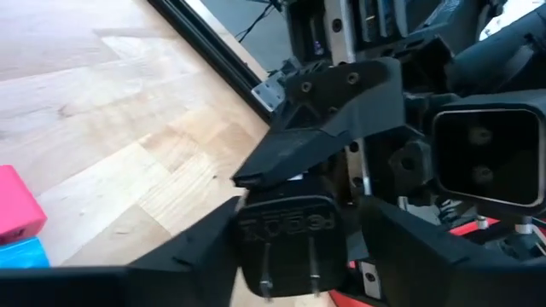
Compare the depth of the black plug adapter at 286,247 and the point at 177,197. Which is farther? the point at 177,197
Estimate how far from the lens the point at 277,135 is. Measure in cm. 10.7 cm
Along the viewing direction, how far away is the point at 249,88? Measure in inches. 18.5 in
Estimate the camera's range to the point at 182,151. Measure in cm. 30.5 cm
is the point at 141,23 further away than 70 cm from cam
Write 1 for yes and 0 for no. 0
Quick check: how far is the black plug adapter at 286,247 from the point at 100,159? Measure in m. 0.215 m
